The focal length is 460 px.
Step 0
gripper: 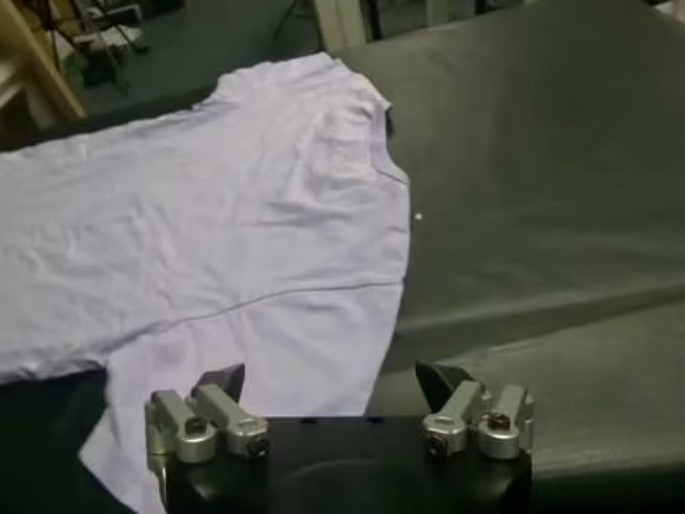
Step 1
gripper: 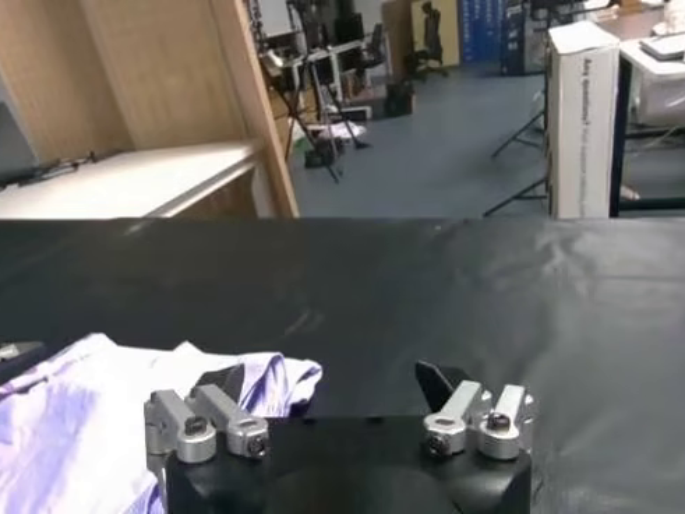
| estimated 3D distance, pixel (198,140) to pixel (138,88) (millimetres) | 294 |
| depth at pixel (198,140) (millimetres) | 1727 |
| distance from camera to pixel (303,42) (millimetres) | 4484 |
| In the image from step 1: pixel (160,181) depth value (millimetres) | 1163 |
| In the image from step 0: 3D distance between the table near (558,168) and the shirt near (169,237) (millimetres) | 338 |
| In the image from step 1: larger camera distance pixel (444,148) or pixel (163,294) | pixel (444,148) |
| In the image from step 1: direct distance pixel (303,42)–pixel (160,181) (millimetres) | 3823 |
